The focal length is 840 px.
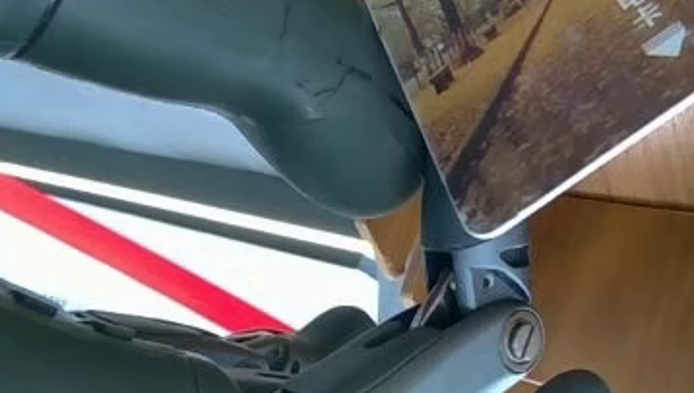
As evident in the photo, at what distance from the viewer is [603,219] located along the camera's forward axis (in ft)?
0.66

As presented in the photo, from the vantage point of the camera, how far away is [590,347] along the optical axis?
0.621 feet

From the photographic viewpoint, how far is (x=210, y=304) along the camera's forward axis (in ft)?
3.52

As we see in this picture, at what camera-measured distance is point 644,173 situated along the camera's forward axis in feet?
0.63
